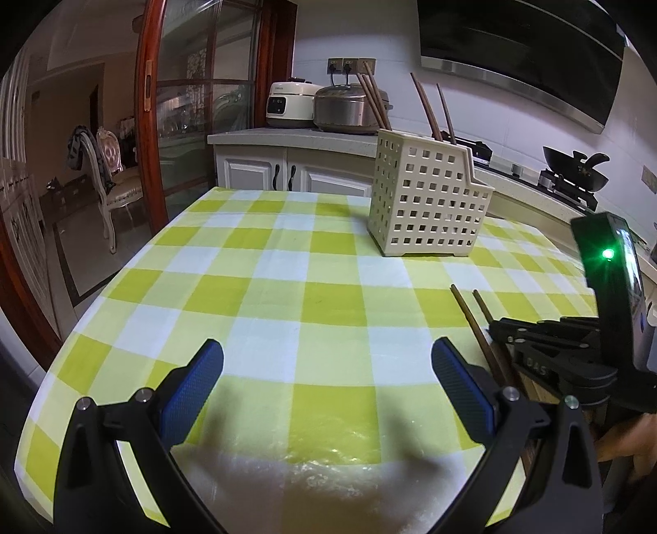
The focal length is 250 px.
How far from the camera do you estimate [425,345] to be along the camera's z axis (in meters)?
0.196

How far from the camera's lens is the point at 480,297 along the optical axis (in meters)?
0.247

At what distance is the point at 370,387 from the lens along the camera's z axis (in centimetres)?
16.3

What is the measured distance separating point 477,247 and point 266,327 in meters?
0.342

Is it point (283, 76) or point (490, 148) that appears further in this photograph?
point (283, 76)

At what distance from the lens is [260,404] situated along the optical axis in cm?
14.6

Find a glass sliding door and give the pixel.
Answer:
[196, 123]

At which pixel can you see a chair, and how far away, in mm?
(125, 187), 1532 mm

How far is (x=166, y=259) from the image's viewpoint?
27.2 cm

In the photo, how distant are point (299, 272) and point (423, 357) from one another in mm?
151

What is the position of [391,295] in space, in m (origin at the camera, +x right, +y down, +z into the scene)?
(0.064, 0.025, 0.248)

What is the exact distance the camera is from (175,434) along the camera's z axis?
0.201 ft

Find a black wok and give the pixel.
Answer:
(575, 168)

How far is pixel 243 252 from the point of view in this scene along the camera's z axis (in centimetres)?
29.5

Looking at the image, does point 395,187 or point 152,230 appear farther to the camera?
point 152,230

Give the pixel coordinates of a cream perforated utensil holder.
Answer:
(426, 200)

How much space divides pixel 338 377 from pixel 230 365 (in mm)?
79

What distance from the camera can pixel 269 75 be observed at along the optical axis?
1.092m

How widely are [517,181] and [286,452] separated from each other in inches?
29.39

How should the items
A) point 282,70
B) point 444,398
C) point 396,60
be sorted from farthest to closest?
point 282,70, point 396,60, point 444,398

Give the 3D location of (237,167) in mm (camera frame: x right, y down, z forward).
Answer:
(-356, -405, 896)

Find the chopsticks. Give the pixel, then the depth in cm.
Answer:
(476,324), 21.5 cm
